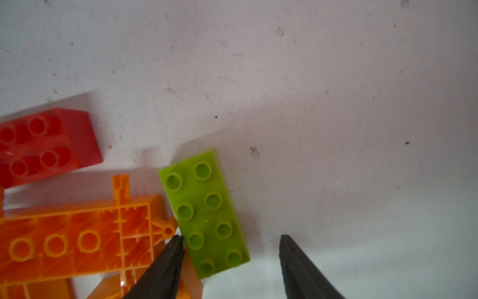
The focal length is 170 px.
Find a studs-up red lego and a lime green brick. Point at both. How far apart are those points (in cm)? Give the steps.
Studs-up red lego: at (48, 144), depth: about 8.8 cm
Lime green brick: at (193, 182), depth: about 9.0 cm
Difference in the image plane: about 7.8 cm
Depth difference = 9.0 - 8.8 = 0.2 cm
Total distance = sqrt(difference in the image plane^2 + depth difference^2) = sqrt(7.8^2 + 0.2^2) = 7.8 cm
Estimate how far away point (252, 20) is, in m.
0.101
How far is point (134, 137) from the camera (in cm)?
10.6
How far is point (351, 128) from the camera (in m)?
0.108
